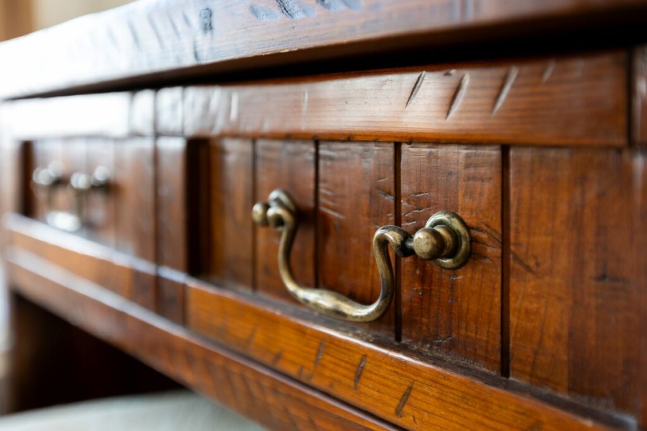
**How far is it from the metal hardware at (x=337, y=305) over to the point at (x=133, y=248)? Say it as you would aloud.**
Twenty-one centimetres

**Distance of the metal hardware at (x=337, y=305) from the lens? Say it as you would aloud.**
Forty-two centimetres

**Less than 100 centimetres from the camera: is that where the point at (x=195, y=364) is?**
Yes

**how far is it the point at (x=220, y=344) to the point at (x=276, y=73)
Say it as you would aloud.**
Fifteen centimetres

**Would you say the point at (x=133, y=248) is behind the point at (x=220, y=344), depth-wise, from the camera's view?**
Yes

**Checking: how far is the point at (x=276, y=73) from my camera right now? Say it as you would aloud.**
Forty-seven centimetres

